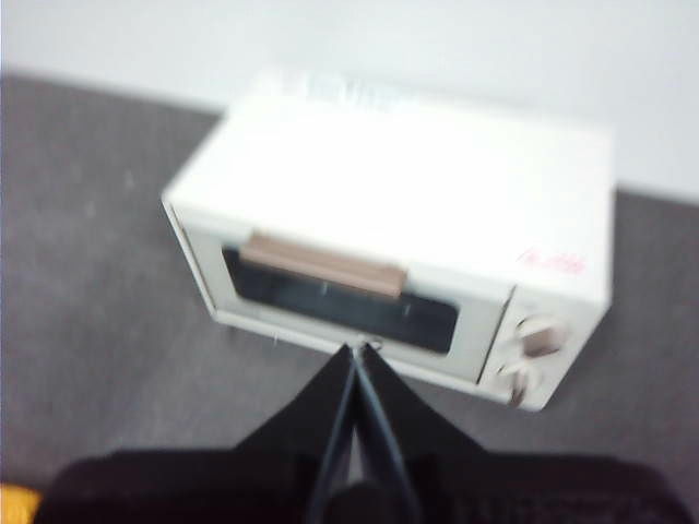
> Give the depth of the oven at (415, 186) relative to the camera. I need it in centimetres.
42.0 centimetres
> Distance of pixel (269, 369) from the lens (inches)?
21.1 inches
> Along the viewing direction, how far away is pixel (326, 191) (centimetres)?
41.7 centimetres
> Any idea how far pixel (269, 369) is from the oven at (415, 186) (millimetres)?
261 millimetres
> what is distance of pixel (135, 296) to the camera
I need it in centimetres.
59.7 centimetres
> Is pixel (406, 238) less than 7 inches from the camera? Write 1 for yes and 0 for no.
0
